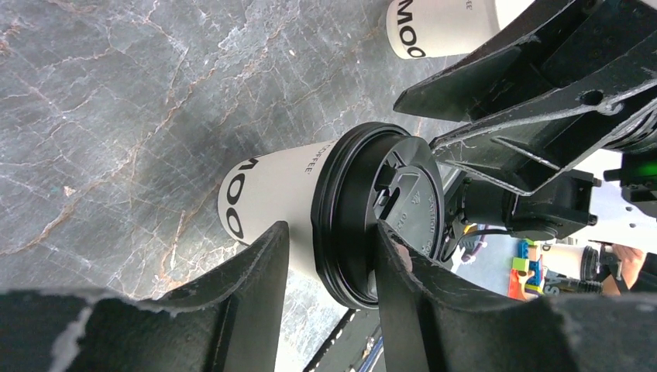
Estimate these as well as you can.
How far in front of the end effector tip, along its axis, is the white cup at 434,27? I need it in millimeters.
The white cup at 434,27: 226 mm.

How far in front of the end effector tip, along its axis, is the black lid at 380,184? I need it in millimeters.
The black lid at 380,184: 8 mm.

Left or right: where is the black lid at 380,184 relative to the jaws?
Right, judging by the image.

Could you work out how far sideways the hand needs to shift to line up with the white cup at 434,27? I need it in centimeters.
Looks like 9.6 cm to the right.

